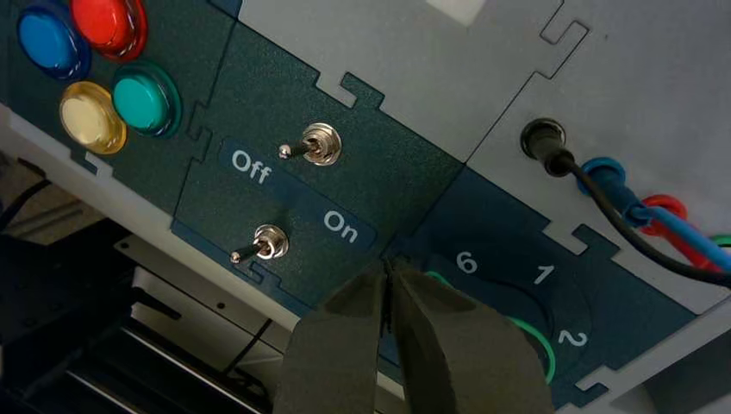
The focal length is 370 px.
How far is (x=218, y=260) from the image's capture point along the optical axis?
183mm

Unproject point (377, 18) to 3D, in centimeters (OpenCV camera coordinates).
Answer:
(0.5, -6.2, 12.2)

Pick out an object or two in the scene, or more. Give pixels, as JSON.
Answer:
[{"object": "knob", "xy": [537, 342]}]

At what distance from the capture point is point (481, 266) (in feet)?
0.474

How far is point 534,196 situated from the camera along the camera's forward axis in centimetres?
12.9

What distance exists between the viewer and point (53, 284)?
0.320 meters

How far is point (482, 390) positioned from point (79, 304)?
34.8cm

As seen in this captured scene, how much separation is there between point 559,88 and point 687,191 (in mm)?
52

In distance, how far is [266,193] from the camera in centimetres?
15.9

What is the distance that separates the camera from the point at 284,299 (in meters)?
0.181

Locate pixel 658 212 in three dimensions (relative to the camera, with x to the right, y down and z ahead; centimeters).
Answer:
(6.5, 0.2, 8.0)

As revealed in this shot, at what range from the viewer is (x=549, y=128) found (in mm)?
117

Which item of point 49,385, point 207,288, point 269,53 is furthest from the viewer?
point 207,288

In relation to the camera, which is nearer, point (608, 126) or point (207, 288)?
point (608, 126)

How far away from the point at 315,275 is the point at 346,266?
0.017 m

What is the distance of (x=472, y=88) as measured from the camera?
122 millimetres

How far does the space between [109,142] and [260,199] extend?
0.077 m

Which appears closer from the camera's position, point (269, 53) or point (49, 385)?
point (269, 53)
